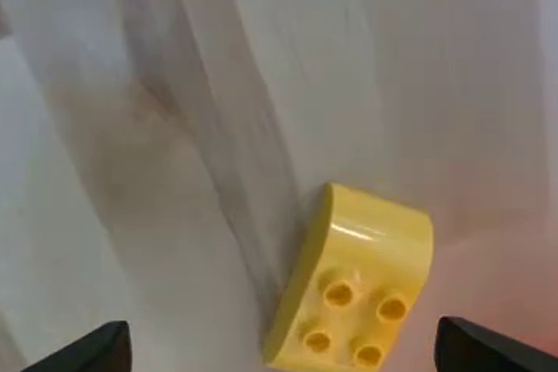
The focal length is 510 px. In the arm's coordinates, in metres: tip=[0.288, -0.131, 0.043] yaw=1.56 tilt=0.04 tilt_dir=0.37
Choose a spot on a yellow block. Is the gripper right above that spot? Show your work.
Yellow block: at (350, 302)
Where the gripper would land: (279, 254)
Error right in the image ≈ 0.019 m
Error up in the image ≈ -0.007 m
Image right, in the arm's axes = (cos(yaw), sin(yaw)) = (cos(1.56), sin(1.56)) = (0.011, 1.000)
Image up, in the arm's axes = (-sin(yaw), cos(yaw)) = (-1.000, 0.011)
Move = error right × image right + error up × image up = 0.019 × (0.011, 1.000) + (-0.007) × (-1.000, 0.011) = (0.007, 0.019) m
Target = tip + move = (0.288, -0.131) + (0.007, 0.019) = (0.295, -0.112) m
Distance to move = √(0.007² + 0.019²) = 0.02025 m
Lined up (within 0.02 m)? 0.02025 ≥ 0.02, so no
